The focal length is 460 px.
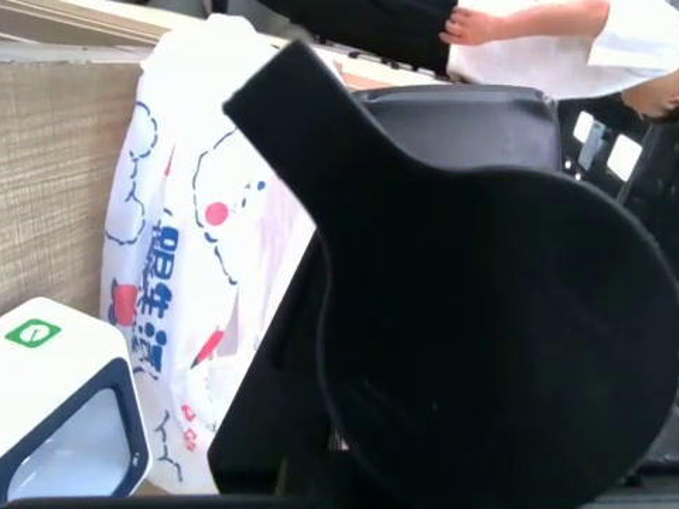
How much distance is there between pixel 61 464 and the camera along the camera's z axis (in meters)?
0.218

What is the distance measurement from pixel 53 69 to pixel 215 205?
97mm

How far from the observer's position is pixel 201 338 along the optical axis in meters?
0.285

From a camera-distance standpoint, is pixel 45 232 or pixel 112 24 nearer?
pixel 45 232

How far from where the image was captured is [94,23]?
789mm

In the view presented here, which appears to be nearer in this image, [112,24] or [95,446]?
[95,446]

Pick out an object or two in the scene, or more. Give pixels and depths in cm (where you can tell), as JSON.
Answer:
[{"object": "pack", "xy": [495, 120]}, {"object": "bag", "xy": [184, 184], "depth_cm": 27.4}]

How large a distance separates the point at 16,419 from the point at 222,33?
22.4cm

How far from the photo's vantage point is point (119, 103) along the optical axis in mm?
273

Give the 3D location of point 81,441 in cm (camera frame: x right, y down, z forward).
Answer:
(-12.1, 8.8, 22.8)

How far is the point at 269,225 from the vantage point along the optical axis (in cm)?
28.2

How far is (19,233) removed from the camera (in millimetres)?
236

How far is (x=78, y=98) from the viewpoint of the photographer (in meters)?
0.246

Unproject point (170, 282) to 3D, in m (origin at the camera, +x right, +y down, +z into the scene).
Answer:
(-0.101, 0.016, 0.287)

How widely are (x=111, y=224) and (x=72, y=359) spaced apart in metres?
0.101

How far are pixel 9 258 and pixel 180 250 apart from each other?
8.0 cm

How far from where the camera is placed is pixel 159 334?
0.971 ft

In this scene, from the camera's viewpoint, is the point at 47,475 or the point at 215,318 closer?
the point at 47,475
